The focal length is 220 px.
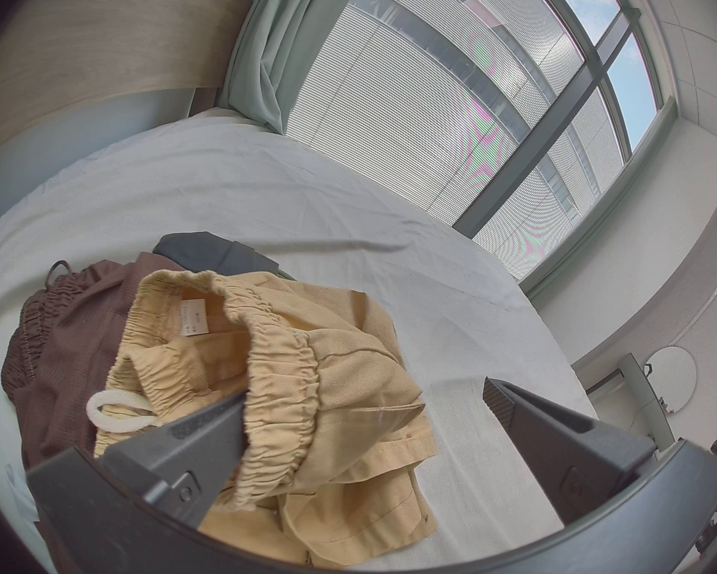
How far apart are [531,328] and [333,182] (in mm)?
1015

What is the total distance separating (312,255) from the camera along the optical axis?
0.387m

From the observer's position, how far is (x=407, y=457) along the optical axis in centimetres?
15.1

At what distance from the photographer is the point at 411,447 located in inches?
6.32

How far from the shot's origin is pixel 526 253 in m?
1.577

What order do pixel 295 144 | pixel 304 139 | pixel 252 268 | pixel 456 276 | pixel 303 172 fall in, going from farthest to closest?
pixel 304 139
pixel 295 144
pixel 456 276
pixel 303 172
pixel 252 268

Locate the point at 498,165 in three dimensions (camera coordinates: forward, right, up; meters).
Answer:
(1.154, 0.911, 0.790)

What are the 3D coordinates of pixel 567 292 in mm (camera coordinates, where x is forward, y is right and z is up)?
(1478, 1863, -80)

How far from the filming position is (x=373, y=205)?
0.751 meters

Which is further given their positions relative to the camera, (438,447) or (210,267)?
(438,447)

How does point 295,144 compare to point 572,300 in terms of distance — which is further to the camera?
point 572,300

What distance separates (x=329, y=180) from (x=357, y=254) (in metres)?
0.385

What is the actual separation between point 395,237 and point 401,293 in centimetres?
24.4

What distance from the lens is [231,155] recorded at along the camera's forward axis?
473mm

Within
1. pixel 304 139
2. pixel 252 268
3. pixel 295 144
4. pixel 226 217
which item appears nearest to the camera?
pixel 252 268

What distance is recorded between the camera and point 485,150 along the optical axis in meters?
1.072

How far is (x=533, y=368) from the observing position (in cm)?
54.9

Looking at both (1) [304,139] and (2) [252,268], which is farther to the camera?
(1) [304,139]

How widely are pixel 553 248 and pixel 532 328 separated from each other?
4.416ft

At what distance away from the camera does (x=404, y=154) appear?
1056 millimetres

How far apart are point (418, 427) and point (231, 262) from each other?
261 mm

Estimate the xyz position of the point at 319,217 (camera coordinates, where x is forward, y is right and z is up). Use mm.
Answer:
(483, -90, 155)

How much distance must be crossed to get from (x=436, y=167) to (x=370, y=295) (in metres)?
1.108
